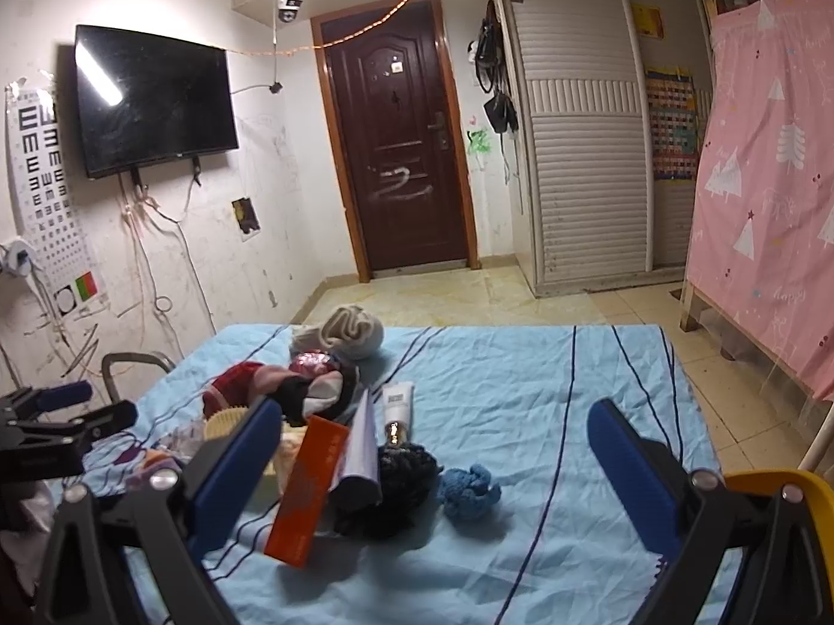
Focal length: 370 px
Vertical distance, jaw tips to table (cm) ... 11.5
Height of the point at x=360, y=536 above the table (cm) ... 0.0
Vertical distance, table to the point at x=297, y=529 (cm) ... 3.0
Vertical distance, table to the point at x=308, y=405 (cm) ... 2.8
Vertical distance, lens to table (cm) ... 20.1
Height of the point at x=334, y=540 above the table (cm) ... 0.0
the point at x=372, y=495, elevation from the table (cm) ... 5.5
